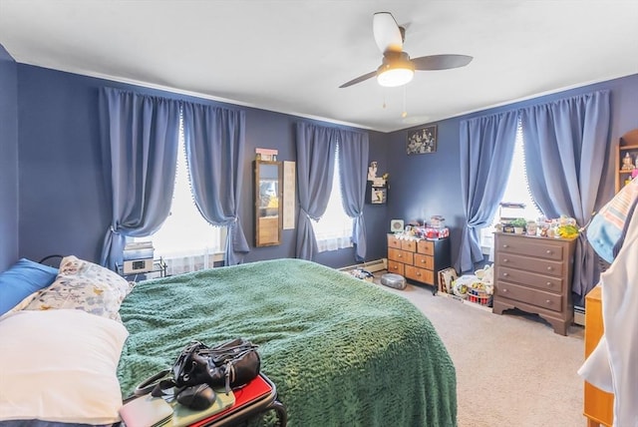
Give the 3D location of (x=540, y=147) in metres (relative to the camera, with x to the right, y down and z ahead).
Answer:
(2.45, -0.73, 3.22)

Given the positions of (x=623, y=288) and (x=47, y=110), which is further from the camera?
(x=47, y=110)

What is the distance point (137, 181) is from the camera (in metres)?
2.86

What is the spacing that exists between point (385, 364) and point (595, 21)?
97.8 inches

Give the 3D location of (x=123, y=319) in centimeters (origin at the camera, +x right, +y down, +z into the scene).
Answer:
(-103, 56, 153)

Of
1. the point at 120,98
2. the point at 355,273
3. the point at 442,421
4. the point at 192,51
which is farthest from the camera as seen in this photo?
the point at 355,273

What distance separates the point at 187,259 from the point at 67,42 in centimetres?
211

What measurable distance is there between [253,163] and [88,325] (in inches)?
107

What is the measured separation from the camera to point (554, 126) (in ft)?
10.3

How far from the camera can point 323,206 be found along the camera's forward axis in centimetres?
427

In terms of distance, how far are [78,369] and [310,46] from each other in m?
2.25

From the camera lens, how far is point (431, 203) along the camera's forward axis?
4527mm

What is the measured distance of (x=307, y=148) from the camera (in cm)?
406

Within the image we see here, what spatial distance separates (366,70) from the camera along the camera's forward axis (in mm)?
2598

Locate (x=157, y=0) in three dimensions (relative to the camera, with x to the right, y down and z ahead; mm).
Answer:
(-926, -1216, 1665)

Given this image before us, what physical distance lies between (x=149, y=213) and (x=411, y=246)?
3388mm

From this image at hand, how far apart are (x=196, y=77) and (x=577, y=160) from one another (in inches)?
154

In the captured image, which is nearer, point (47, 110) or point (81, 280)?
point (81, 280)

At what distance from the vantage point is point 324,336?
1278 millimetres

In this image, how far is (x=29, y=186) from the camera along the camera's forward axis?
247 cm

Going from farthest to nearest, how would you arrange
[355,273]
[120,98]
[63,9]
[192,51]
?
[355,273]
[120,98]
[192,51]
[63,9]

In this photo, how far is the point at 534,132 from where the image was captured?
3305 mm

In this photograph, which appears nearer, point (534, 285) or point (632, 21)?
point (632, 21)
